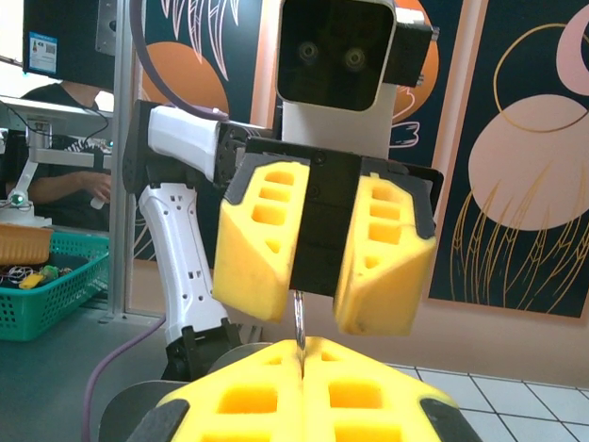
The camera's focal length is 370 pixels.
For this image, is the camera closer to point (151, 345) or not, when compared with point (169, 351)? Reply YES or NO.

NO

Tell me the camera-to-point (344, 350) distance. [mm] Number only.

82

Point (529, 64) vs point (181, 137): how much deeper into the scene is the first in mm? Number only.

270

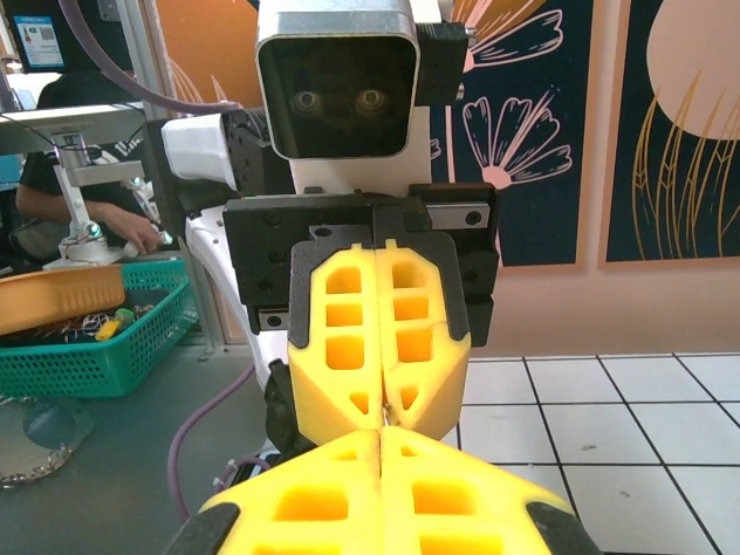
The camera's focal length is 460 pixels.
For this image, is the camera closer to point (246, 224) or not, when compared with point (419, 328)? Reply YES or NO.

NO

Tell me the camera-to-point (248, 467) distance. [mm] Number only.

509

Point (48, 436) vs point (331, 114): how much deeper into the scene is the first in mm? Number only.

450

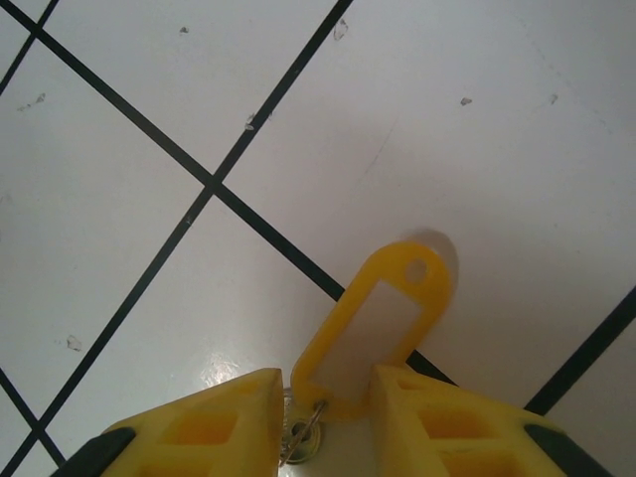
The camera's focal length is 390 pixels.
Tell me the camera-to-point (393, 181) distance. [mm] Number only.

99

